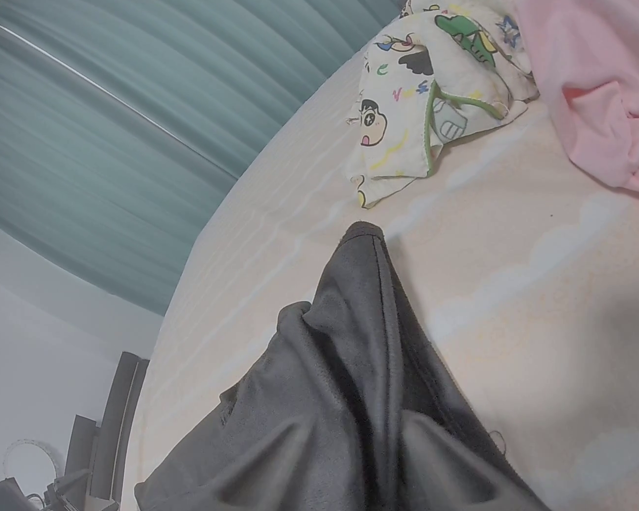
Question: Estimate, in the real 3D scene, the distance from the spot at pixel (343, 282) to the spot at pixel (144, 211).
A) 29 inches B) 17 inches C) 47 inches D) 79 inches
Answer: D

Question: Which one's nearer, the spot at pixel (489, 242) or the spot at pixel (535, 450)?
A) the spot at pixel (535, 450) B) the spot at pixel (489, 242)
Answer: A

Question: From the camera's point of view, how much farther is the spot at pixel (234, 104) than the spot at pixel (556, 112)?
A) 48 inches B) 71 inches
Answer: A

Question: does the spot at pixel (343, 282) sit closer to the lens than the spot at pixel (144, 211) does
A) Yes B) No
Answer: A

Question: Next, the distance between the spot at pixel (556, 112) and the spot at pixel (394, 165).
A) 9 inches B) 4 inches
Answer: B

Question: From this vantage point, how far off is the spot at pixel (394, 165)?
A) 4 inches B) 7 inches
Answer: B

